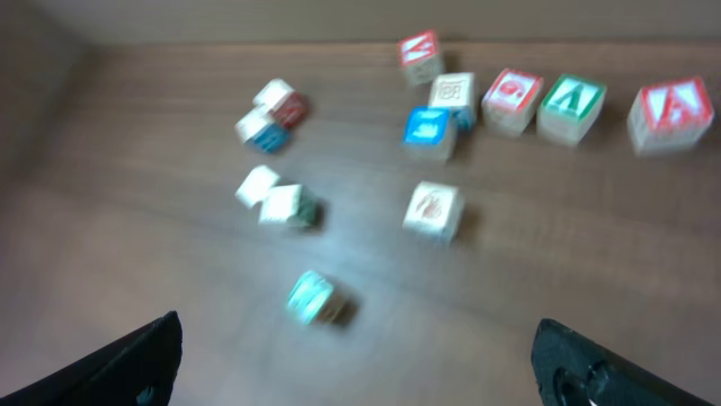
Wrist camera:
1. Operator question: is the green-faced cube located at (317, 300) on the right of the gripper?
No
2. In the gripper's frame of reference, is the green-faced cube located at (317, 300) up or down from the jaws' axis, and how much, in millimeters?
down by 110
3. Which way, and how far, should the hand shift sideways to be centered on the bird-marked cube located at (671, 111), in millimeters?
right by 191
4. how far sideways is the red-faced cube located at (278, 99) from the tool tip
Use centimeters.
left by 8.1
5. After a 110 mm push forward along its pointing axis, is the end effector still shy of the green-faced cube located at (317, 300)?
Yes
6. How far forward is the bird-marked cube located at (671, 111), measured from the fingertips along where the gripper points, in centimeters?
15.4
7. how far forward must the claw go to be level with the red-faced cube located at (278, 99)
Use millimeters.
304
